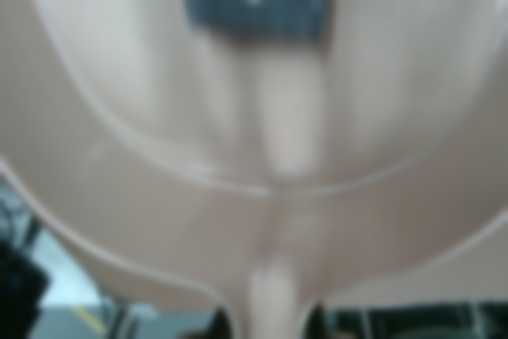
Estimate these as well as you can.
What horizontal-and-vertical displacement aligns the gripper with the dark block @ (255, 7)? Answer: 6 millimeters left; 146 millimeters up.
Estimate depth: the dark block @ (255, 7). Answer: 155 millimeters.
